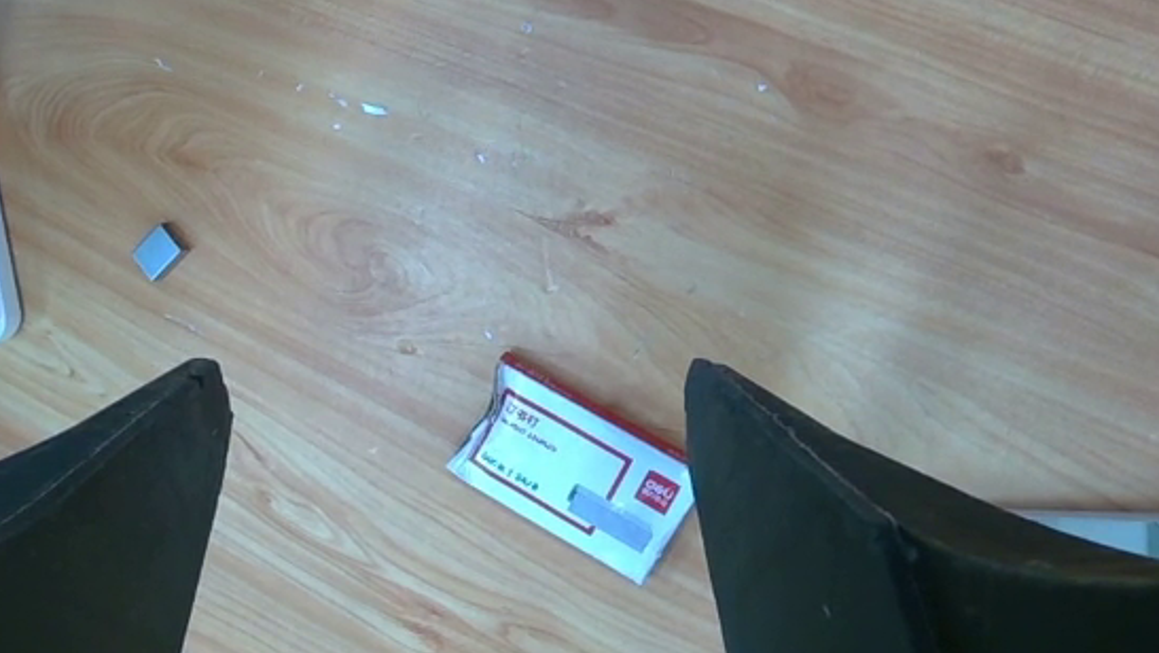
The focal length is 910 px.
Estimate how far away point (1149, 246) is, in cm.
22.5
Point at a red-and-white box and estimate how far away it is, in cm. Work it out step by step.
Position in the image: (554, 459)
Opposite edges: (486, 415), (677, 528)
Size in pixels = √((677 − 486)² + (528 − 415)²) = 222 px
Real size ≈ 6.4 cm
Distance from the camera = focal length × real size / size in pixels = 910 × 6.4 / 222 = 26.2 cm
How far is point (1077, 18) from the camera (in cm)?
22.4
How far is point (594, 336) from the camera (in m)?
0.27
